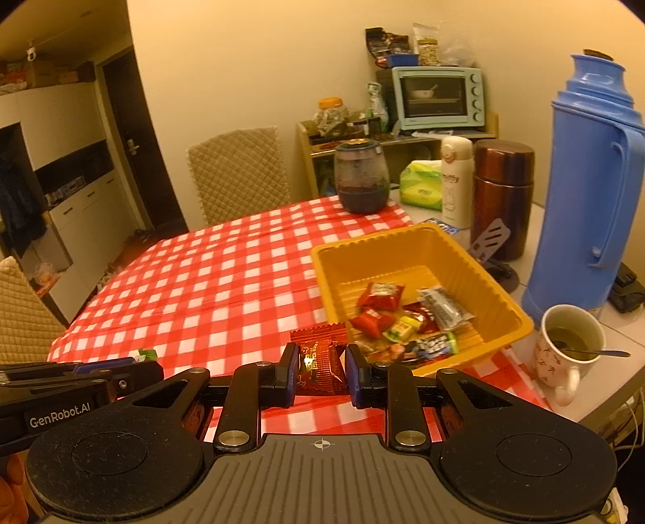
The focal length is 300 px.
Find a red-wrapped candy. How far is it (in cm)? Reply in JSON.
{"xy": [379, 295], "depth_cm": 40.9}
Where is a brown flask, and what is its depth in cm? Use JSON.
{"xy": [504, 164], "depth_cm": 38.0}
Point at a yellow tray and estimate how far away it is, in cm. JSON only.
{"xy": [415, 257], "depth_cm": 48.4}
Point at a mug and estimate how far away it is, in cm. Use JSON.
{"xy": [558, 370], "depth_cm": 22.9}
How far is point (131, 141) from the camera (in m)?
2.545
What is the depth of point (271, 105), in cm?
130.0
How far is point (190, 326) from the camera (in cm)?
46.5
